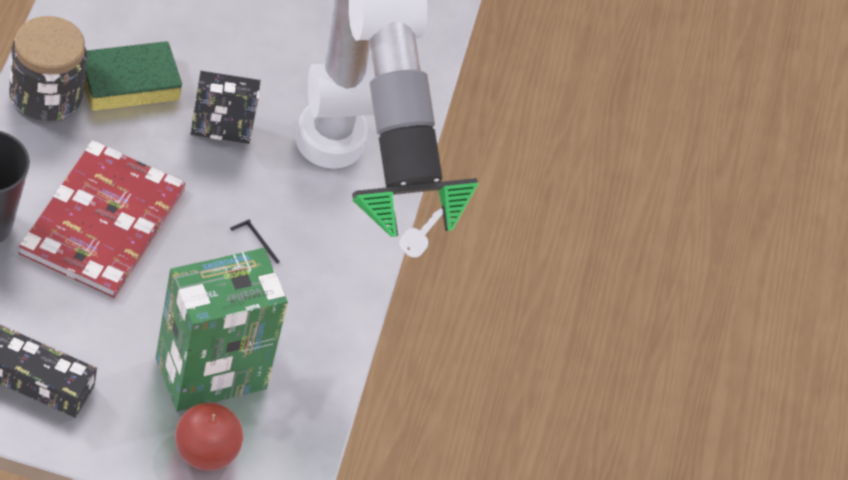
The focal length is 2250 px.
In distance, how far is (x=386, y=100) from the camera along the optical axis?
2239 millimetres

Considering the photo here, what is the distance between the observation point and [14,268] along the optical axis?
95.71 inches

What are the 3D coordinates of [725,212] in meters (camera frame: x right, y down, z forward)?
(0.504, -0.046, 3.763)

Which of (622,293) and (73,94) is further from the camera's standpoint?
(622,293)

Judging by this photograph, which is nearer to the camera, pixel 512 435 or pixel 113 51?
pixel 113 51

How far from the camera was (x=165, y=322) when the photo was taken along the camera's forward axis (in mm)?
2326

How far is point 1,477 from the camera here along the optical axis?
3.219m

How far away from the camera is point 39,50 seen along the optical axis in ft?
8.172

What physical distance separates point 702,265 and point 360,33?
5.059 ft

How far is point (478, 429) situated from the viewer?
3.418 m

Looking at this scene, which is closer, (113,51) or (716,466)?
(113,51)

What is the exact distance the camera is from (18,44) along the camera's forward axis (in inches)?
98.05

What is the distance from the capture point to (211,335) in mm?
2263

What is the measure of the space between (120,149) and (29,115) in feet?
0.358

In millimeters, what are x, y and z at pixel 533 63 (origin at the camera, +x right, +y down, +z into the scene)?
(189, -304, 3881)

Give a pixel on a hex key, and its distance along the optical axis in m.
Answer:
(258, 236), 2.511 m

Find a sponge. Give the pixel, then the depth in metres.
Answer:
[131, 76], 2.581 metres

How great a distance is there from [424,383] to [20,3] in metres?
0.957

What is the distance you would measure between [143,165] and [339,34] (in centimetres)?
27.1
